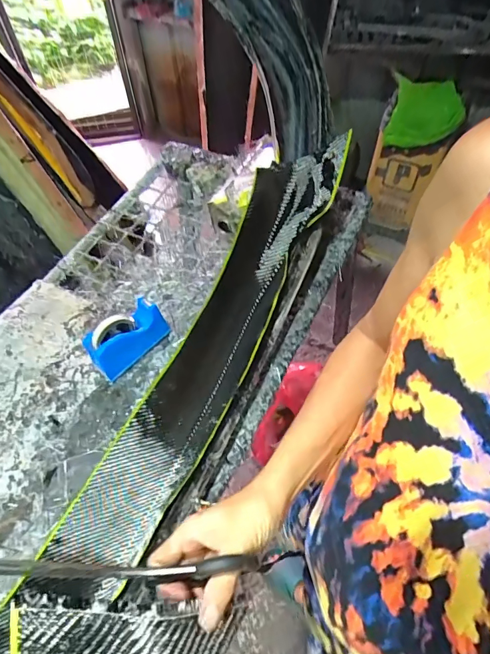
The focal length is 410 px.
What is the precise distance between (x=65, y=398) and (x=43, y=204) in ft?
3.469

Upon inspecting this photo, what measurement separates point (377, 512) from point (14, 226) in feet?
5.597

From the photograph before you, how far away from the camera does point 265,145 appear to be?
988 millimetres

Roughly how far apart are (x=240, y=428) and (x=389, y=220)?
162.5 centimetres

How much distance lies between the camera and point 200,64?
160.4cm

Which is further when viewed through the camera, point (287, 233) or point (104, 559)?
point (287, 233)

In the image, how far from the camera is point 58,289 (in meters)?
0.957

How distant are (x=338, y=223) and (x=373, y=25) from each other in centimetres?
81.9

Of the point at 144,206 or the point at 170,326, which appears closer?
the point at 170,326

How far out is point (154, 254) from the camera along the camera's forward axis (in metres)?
1.016

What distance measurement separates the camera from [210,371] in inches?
30.23

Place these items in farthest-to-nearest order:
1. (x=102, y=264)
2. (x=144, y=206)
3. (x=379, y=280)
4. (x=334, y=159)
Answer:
(x=379, y=280) > (x=144, y=206) > (x=102, y=264) > (x=334, y=159)

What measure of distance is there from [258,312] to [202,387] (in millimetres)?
189

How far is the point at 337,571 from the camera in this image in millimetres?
381

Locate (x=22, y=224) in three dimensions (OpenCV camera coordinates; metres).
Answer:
(-0.870, -0.399, 1.594)

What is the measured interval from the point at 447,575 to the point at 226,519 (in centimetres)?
17.6

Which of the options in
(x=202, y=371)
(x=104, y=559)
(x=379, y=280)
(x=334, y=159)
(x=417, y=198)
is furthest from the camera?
(x=379, y=280)

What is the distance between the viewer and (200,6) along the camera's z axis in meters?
1.361

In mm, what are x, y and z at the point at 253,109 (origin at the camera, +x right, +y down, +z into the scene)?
(36, -935, 1756)

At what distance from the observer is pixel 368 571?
34.1 centimetres

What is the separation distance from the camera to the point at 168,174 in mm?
1117

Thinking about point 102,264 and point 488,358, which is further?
point 102,264

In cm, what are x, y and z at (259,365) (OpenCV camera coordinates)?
(2.8, 7.0, 74.9)
